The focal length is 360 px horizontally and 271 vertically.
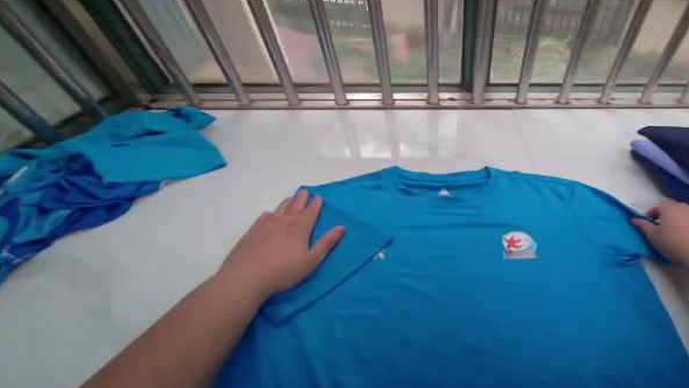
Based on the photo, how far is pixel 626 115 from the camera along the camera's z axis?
25.52 inches

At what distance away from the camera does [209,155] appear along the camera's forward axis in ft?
2.433

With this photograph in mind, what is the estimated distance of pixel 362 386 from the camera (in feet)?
1.372

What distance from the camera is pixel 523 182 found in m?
0.560

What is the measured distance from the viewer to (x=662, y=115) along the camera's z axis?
63.1 centimetres

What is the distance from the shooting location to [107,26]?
2.688 feet

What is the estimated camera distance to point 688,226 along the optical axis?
1.133ft

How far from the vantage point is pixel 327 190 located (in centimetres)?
62.9

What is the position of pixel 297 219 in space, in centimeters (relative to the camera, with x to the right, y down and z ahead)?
(-5.7, 4.2, 58.1)

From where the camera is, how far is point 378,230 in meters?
0.554

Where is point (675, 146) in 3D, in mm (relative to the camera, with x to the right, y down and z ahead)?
(509, -81, 441)
